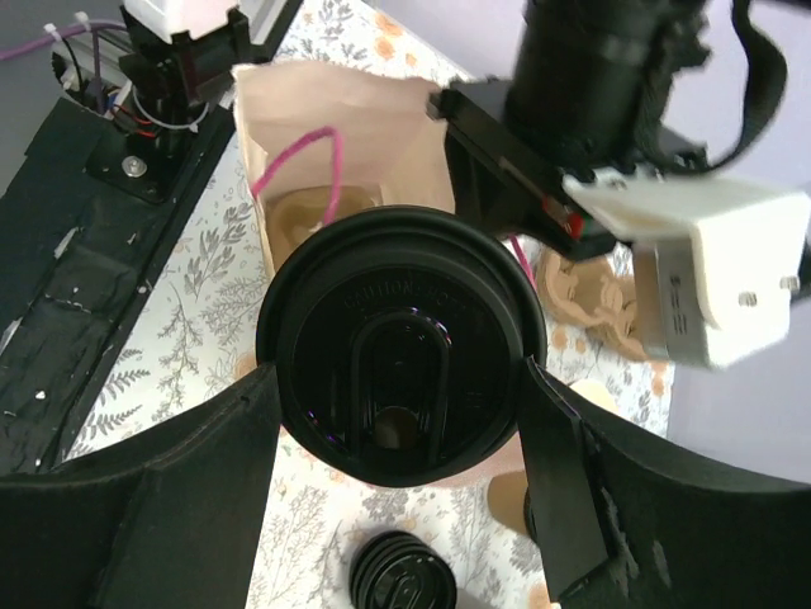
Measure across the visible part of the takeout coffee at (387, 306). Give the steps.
Actual size ≈ 8.0 cm
Endpoints: (351, 216), (454, 473)
Size in the image = √((454 - 351)² + (473 - 216)²) = 277 px
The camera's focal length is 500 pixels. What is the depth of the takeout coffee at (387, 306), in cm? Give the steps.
Depth = focal length × actual size / size in the image = 500 × 8.0 / 277 = 14.4 cm
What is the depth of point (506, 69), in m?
0.69
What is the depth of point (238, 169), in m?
0.50
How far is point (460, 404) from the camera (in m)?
0.14
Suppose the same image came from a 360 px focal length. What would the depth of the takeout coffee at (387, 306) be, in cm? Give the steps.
Depth = focal length × actual size / size in the image = 360 × 8.0 / 277 = 10.4 cm
